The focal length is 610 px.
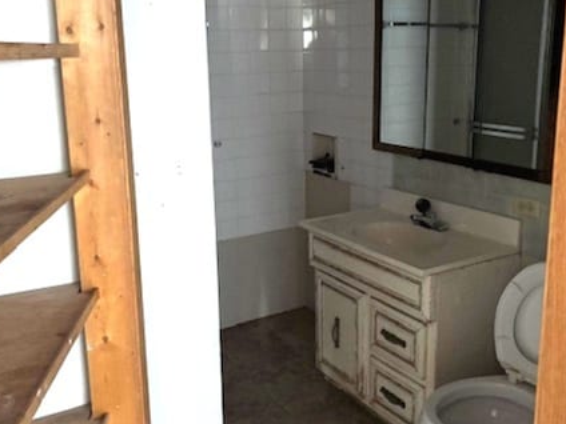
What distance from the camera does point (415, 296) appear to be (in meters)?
2.34

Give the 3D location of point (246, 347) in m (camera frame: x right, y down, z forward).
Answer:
(-0.20, 0.75, 3.41)

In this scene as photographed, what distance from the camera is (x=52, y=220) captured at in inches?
56.0

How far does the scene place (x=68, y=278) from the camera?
1.46 metres

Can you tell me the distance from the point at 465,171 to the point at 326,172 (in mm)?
1036

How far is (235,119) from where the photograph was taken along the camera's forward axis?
341cm

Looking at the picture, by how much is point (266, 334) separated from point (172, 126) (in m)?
1.95

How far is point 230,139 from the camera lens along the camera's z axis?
342cm

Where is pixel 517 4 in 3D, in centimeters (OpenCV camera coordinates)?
(88, -78, 227)

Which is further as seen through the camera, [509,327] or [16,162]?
[509,327]

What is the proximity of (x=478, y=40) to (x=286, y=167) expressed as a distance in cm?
147

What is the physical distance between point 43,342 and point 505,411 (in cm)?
161

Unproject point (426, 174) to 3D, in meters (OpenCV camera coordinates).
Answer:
(0.66, -0.18, 2.82)

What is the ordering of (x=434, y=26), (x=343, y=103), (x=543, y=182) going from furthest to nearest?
1. (x=343, y=103)
2. (x=434, y=26)
3. (x=543, y=182)

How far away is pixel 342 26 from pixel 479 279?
157cm

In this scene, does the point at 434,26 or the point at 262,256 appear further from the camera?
the point at 262,256

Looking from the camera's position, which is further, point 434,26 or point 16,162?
point 434,26

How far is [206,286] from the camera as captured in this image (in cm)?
202

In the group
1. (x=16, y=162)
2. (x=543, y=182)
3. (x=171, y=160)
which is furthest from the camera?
(x=543, y=182)

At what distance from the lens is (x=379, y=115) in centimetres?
303

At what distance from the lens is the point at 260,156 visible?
11.6ft

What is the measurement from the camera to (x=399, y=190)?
2986 millimetres

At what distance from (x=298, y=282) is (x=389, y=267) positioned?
4.76 feet
